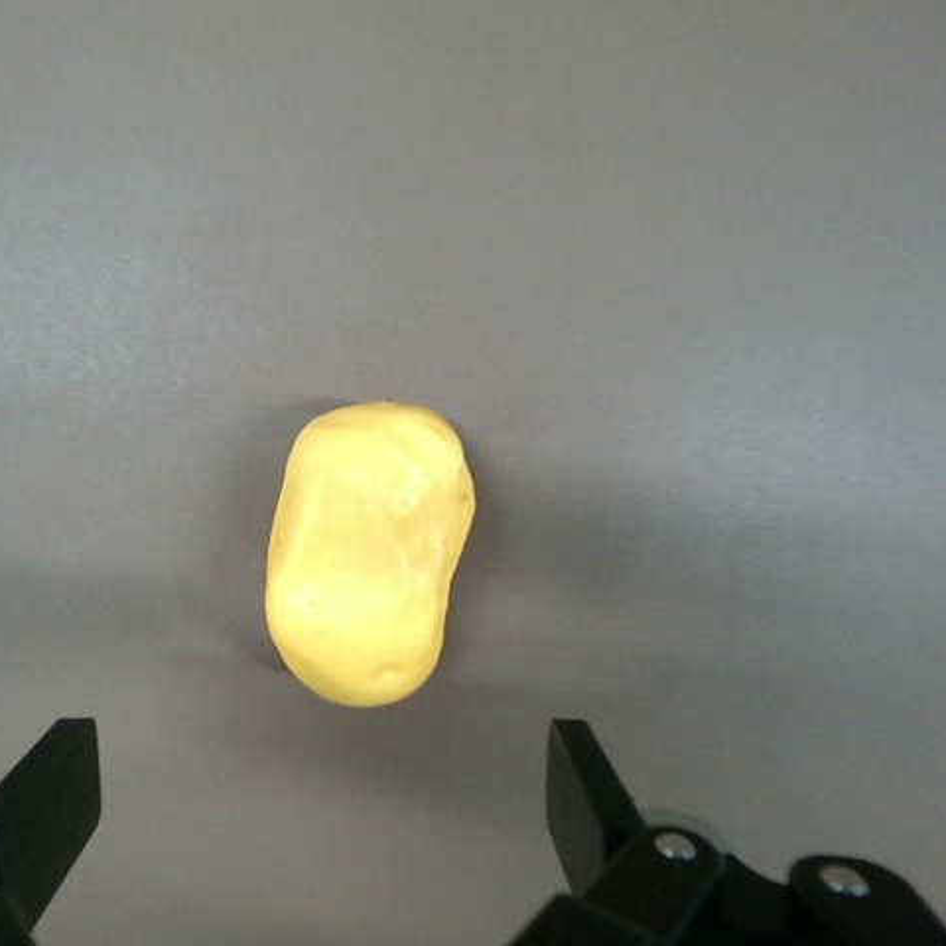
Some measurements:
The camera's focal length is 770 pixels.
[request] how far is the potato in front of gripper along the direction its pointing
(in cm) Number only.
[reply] 4.0
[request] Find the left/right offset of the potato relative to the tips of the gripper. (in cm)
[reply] 0.9 right
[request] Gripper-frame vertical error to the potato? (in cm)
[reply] 4.0 up
